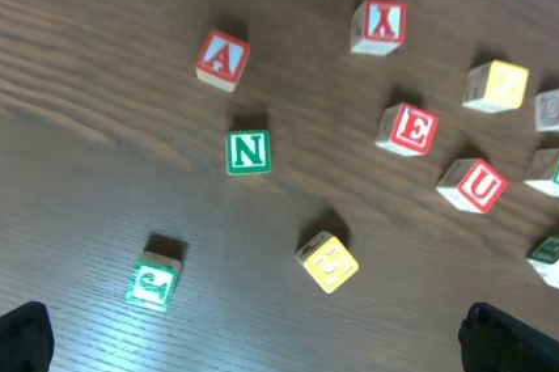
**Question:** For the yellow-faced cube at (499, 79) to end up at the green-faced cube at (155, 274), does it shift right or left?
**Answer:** left

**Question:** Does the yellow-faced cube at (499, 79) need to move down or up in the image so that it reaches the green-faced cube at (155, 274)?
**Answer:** down

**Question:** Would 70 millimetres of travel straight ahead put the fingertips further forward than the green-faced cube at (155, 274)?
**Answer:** no

